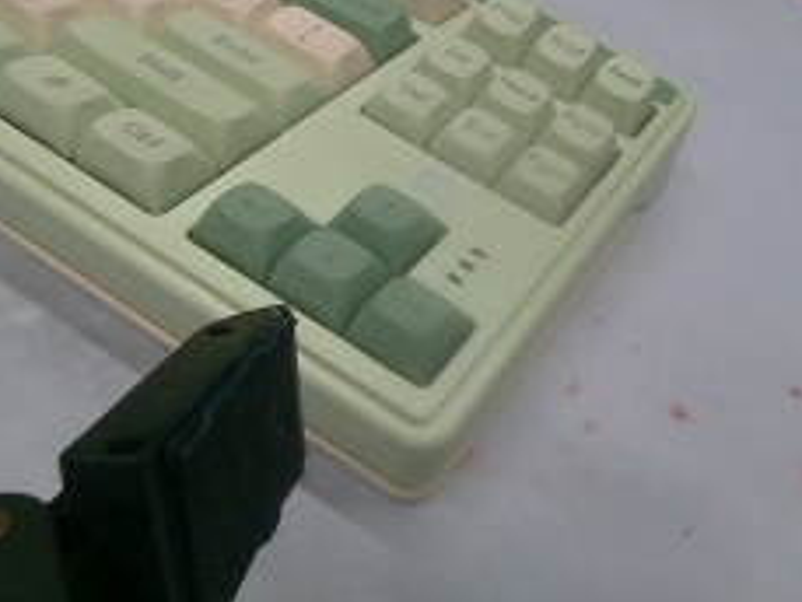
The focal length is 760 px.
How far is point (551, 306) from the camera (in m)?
0.169
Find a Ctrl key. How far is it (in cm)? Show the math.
Pixel: (134, 152)
Opposite edges: (95, 126), (191, 191)
Size in pixels = √((191 − 95)² + (191 − 126)²) = 116 px
True size ≈ 2.2 cm
Distance = focal length × true size ÷ size in pixels = 760 × 2.2 ÷ 116 = 14.4 cm
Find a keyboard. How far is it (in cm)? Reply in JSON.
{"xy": [260, 113], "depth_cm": 17.1}
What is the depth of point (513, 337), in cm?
15.8
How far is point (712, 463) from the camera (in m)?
0.182
